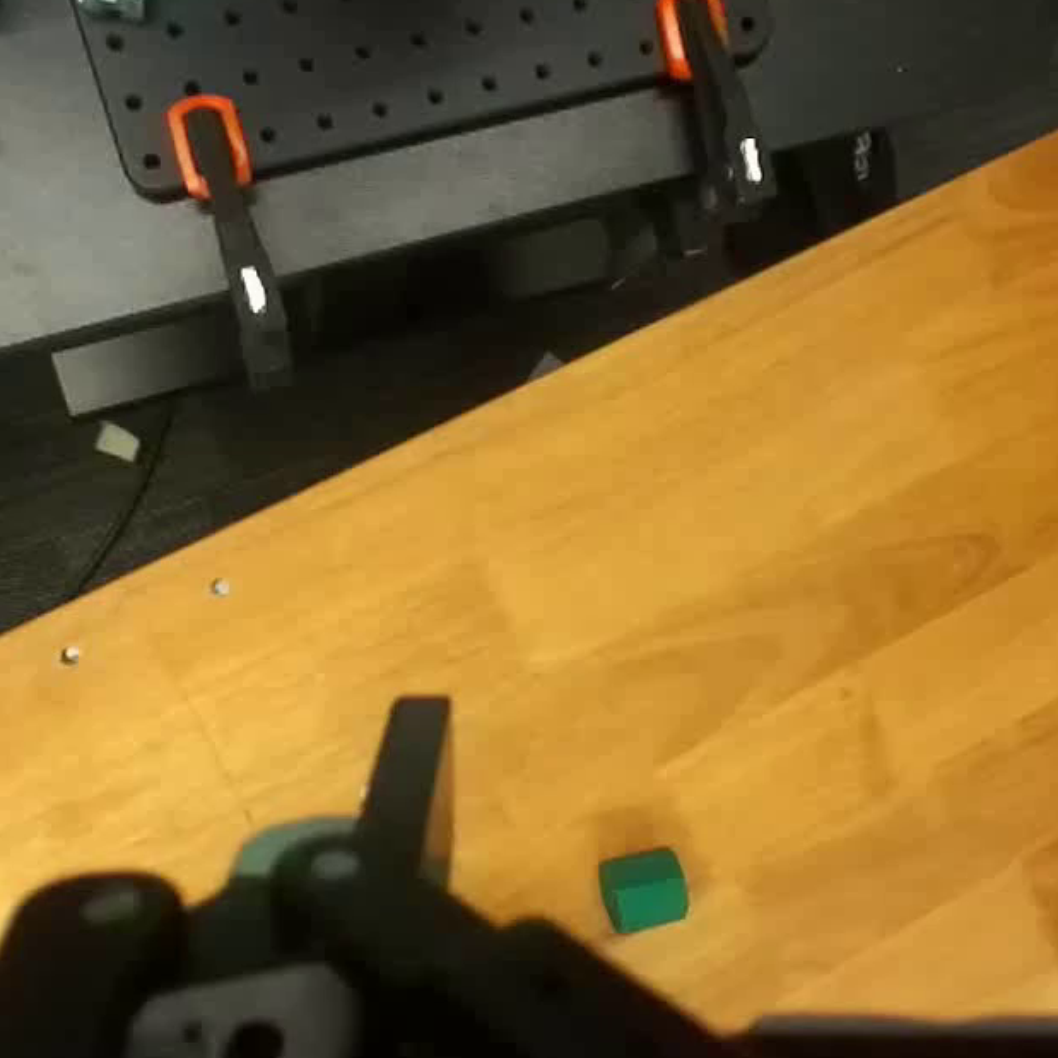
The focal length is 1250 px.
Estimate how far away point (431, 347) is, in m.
1.332
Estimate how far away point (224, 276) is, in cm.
55.6
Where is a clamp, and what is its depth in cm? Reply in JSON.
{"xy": [205, 118], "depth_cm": 52.1}
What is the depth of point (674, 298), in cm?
137.4
